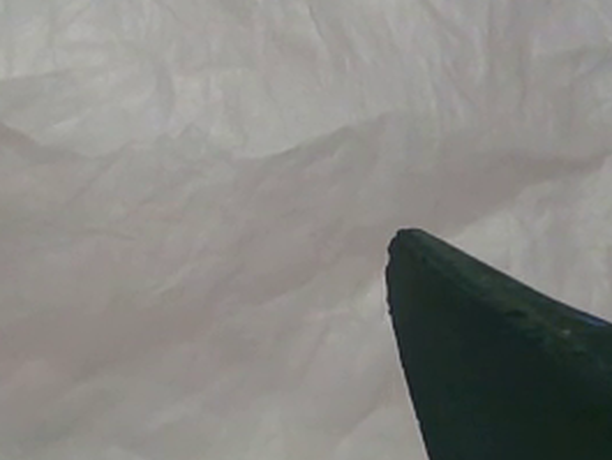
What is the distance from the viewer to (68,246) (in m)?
0.33

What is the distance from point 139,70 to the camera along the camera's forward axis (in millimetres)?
331

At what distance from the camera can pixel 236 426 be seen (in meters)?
0.36

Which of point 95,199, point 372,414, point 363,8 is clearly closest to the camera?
point 95,199

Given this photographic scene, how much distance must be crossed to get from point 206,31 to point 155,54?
0.070ft

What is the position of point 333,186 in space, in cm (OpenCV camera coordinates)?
(1.0, -1.7, 36.0)

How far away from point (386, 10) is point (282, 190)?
0.08 metres

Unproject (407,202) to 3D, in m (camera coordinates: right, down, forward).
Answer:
(0.038, -0.012, 0.371)

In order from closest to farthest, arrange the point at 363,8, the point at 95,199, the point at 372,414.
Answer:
the point at 95,199
the point at 363,8
the point at 372,414

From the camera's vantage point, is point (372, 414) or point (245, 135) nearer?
point (245, 135)

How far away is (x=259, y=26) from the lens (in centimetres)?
34.4

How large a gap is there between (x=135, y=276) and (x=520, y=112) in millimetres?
166

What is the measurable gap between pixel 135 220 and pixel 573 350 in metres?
0.25

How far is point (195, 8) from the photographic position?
33.6cm

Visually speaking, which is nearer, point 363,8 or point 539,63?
point 363,8

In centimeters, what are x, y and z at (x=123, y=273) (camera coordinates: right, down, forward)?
(-6.8, 1.7, 33.8)

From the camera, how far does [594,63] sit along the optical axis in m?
0.39

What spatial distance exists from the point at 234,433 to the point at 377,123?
5.20 inches

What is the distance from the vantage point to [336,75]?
354 mm

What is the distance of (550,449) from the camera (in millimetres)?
101

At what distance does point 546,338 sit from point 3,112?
0.26 metres

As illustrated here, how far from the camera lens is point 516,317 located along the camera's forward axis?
0.361ft
